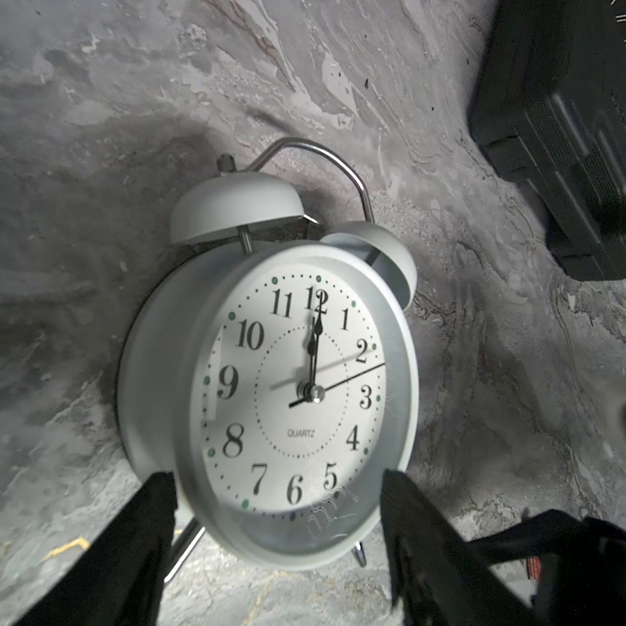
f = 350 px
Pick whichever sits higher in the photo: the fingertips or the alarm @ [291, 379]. The alarm @ [291, 379].
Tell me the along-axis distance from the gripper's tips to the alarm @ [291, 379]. Around 3.3 cm.
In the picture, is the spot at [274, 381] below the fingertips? No.
